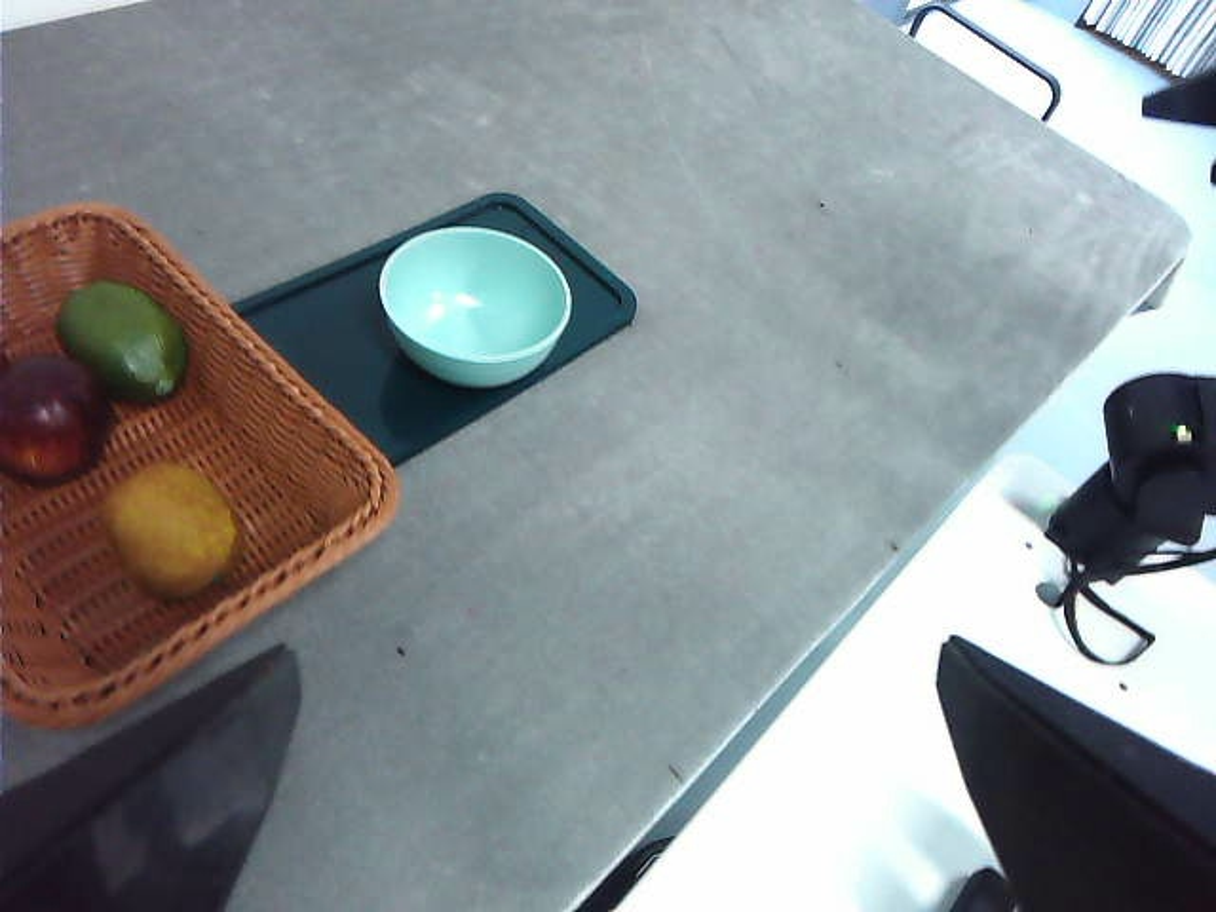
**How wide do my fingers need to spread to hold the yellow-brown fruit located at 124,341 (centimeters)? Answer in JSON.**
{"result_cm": 4.9}

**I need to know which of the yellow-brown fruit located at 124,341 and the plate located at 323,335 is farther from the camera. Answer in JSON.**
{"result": "plate"}

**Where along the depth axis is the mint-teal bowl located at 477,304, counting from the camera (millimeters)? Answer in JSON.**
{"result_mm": 605}

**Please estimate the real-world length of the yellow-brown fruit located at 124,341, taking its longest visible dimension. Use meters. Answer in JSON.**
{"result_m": 0.074}

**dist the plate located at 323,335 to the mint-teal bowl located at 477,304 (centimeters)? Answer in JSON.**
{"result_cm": 10.5}

